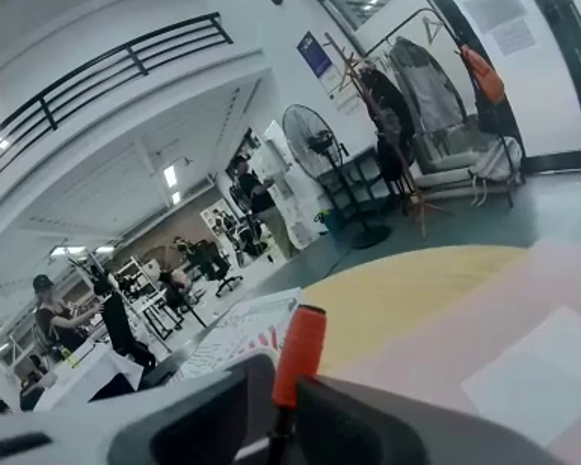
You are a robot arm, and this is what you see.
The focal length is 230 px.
Query: Compute the depth of the spot at pixel (156, 82) in camera coordinates. Round it. Say it as you would aloud.
Result: Two hundred eleven centimetres
Query: Distance of the spot at pixel (91, 151) from the lens? Round it. Say it as you would aloud.
Result: One hundred eighty-four centimetres
Query: What distance is the spot at pixel (80, 299) from the camera at? Round it. Say it as you would aloud.
Result: Three hundred twenty-one centimetres
Query: Say whether the spot at pixel (201, 74) sits closer to the lens than the spot at pixel (470, 190) does. Answer yes or no.
Result: No
Query: How far back from the lens is the spot at pixel (301, 169)? Round it. Say it as you would aloud.
Result: Two hundred ninety-one centimetres
Query: What's the distance to the spot at pixel (467, 195) from the camera position? Round it. Say it as you would aloud.
Result: One hundred seventy-nine centimetres
